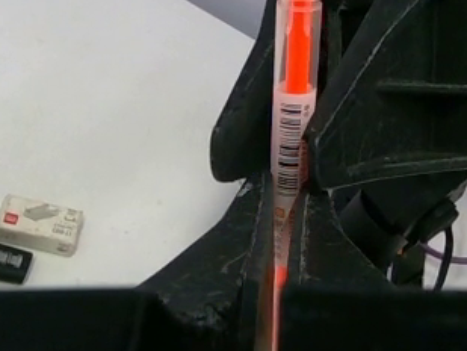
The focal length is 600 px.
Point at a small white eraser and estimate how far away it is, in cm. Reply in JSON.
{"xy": [29, 223], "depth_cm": 41.0}
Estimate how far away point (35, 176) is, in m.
0.46
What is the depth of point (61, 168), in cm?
47.3
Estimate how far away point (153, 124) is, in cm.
55.4
